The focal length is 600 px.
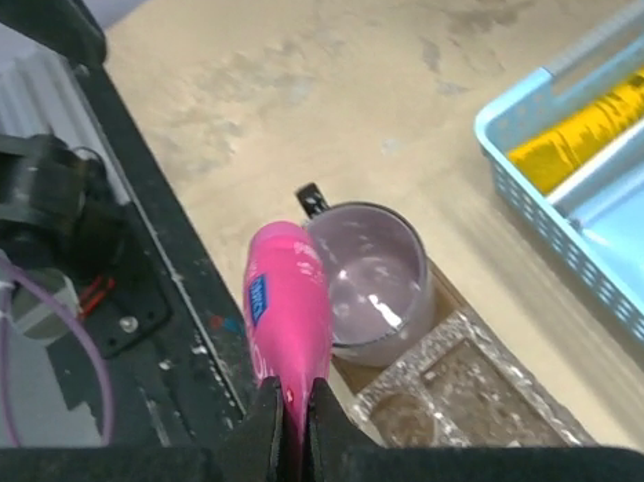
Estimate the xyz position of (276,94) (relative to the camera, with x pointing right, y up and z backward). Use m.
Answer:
(-0.043, 0.138, -0.560)

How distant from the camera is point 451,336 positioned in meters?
0.325

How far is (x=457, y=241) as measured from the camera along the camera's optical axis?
458 mm

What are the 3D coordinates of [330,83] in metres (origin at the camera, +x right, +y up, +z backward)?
(0.007, 0.145, -0.547)

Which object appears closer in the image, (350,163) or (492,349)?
(492,349)

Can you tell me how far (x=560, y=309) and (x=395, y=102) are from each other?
0.220 m

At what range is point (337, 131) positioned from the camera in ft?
1.723

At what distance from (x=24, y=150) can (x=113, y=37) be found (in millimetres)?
287

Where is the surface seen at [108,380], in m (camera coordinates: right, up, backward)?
(-0.177, -0.115, -0.490)

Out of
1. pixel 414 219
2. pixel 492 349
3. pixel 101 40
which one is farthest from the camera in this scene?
pixel 414 219

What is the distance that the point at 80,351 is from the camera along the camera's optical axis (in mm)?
508

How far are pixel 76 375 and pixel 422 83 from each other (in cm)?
38.7

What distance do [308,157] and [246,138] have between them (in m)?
0.068

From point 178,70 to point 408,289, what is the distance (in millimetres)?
349

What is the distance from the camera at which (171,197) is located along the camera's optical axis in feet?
1.817

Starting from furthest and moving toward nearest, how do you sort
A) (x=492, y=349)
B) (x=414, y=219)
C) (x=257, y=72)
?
(x=257, y=72) → (x=414, y=219) → (x=492, y=349)

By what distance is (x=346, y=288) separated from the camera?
43.0 centimetres

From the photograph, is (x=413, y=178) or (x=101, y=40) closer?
(x=101, y=40)

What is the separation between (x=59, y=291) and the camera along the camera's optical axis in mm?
535

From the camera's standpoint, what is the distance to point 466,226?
46.0 centimetres

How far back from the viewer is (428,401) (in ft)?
1.042

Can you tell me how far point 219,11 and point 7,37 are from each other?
0.251 metres
